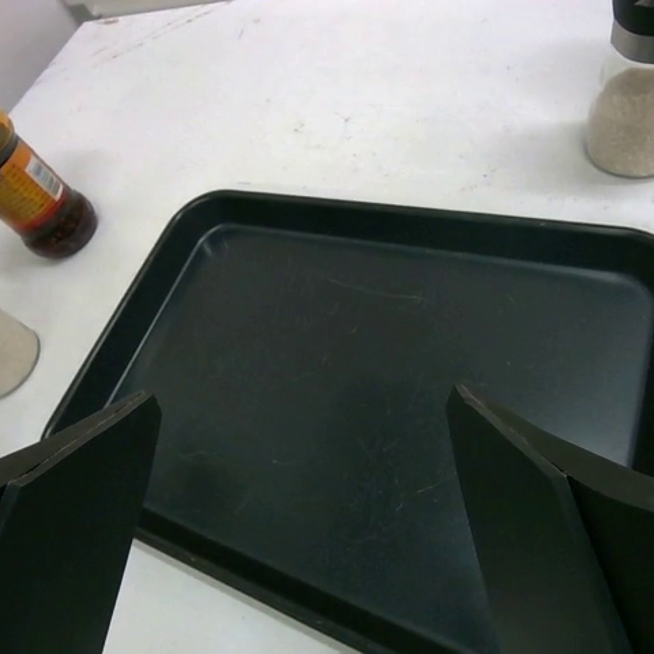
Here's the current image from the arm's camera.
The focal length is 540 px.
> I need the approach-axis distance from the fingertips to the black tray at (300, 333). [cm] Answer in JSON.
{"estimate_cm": 14.3}
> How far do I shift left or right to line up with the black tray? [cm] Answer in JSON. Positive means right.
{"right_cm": -0.7}
